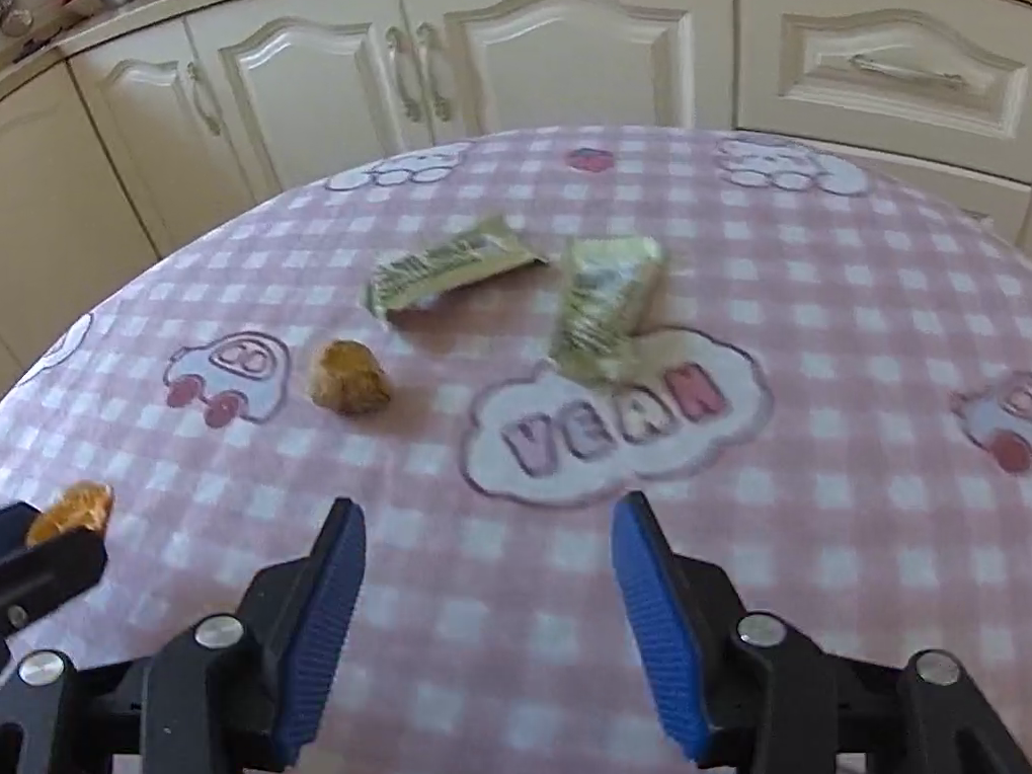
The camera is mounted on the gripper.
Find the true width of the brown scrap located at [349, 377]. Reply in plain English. The width of the brown scrap located at [349, 377] is 2.6 cm.
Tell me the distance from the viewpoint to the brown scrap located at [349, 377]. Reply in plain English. The brown scrap located at [349, 377] appears at a camera distance of 19.8 cm.
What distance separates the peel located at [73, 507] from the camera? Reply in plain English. The distance from the camera to the peel located at [73, 507] comes out to 15.4 cm.
